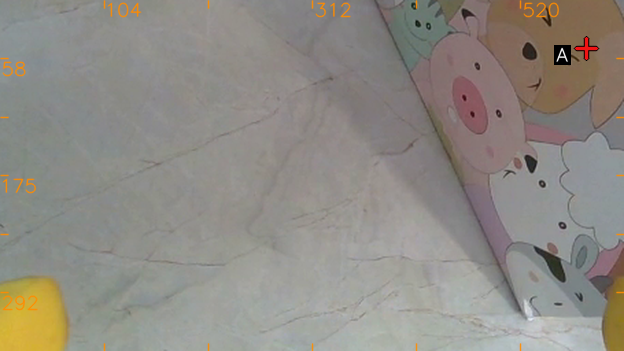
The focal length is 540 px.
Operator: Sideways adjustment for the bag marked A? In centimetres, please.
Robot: 9.3 centimeters right.
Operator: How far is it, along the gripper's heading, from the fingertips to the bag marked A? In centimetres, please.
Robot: 11.7 centimeters.
